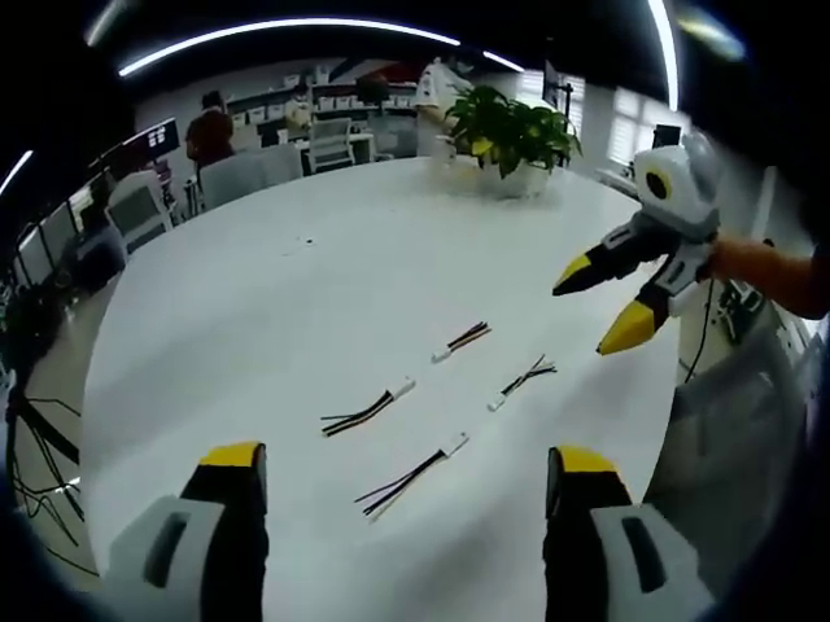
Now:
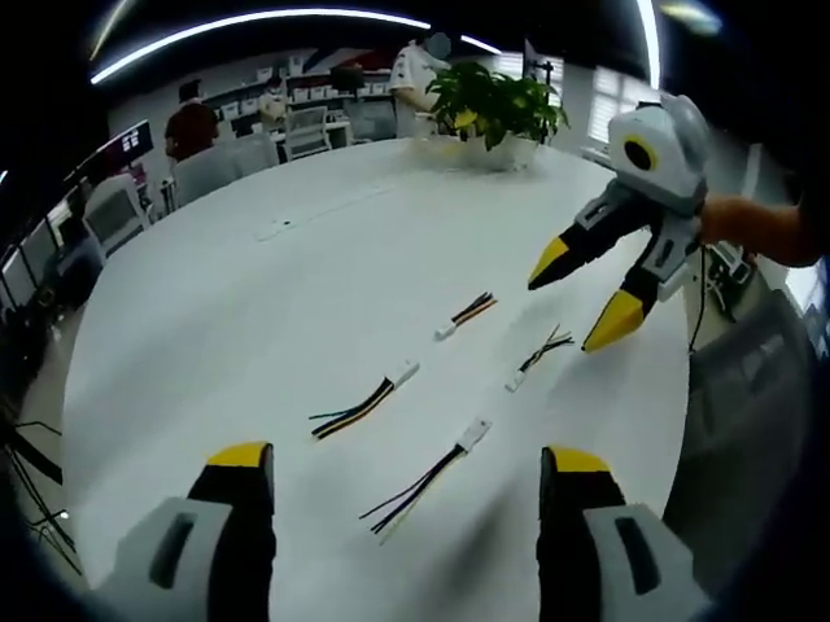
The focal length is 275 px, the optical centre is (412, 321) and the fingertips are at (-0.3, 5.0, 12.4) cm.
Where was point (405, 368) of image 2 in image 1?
[404, 383]
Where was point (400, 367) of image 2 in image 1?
[400, 381]
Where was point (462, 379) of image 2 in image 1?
[451, 397]
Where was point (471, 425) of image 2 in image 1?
[453, 435]
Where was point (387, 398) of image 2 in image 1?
[386, 407]
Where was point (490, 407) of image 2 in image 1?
[472, 422]
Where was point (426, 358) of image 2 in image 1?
[421, 377]
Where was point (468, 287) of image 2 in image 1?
[467, 315]
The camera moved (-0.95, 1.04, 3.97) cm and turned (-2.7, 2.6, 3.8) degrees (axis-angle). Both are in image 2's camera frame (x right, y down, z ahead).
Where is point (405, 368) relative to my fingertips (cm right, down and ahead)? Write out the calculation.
Match in image 1: (404, 383)
Lens distortion: too large to triangulate
Estimated depth ≈ 19.9 cm
Right of the camera = (x - centre x) * depth / focal length = (405 - 412) * 19.9 / 275 = -0.5 cm
Down from the camera = (y - centre y) * depth / focal length = (368 - 321) * 19.9 / 275 = 3.4 cm
From the fingertips = (right, down, depth) - fingertips = (-0.5, 3.4, 19.9) - (-0.3, 5.0, 12.4) = (-0.2, -1.6, 7.5) cm
Would closing now pinch that exact spot? no
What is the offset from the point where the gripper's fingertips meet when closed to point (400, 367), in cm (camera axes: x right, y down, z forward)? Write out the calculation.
Match in image 1: (400, 381)
Lens distortion: too large to triangulate
Estimated depth ≈ 20.0 cm
Right of the camera = (x - centre x) * depth / focal length = (400 - 412) * 20.0 / 275 = -0.9 cm
Down from the camera = (y - centre y) * depth / focal length = (367 - 321) * 20.0 / 275 = 3.3 cm
From the fingertips = (right, down, depth) - fingertips = (-0.9, 3.3, 20.0) - (-0.3, 5.0, 12.4) = (-0.6, -1.7, 7.6) cm
Would closing now pinch that exact spot? no
